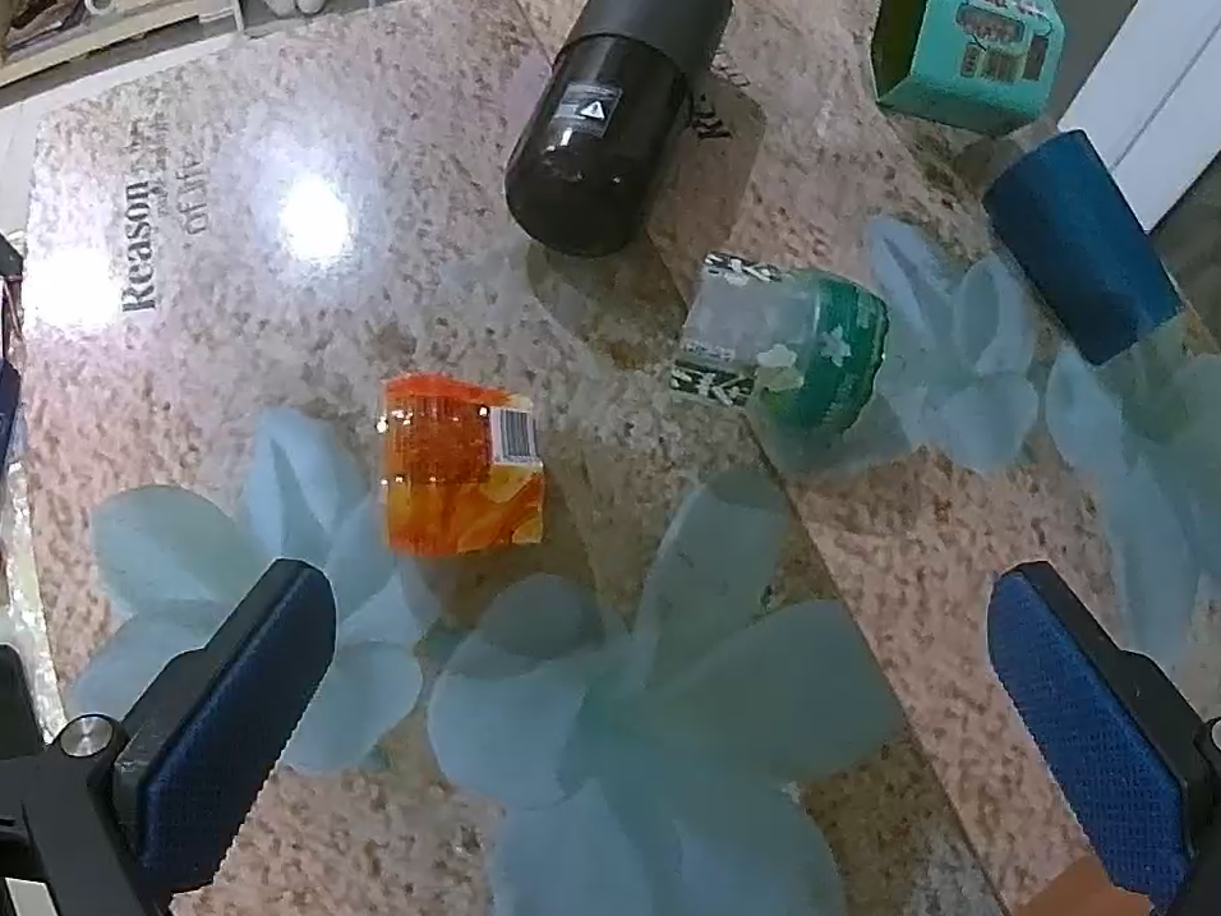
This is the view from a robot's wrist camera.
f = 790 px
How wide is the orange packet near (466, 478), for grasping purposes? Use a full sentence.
The orange packet near (466, 478) measures 0.054 m across.

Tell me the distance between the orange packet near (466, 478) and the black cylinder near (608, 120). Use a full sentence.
A string stretched from the orange packet near (466, 478) to the black cylinder near (608, 120) would measure 0.165 m.

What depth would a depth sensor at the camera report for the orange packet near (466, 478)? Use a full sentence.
Seen from the camera, the orange packet near (466, 478) lies at a depth of 0.250 m.

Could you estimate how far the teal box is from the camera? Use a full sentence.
The picture puts the teal box at a depth of 0.398 m.

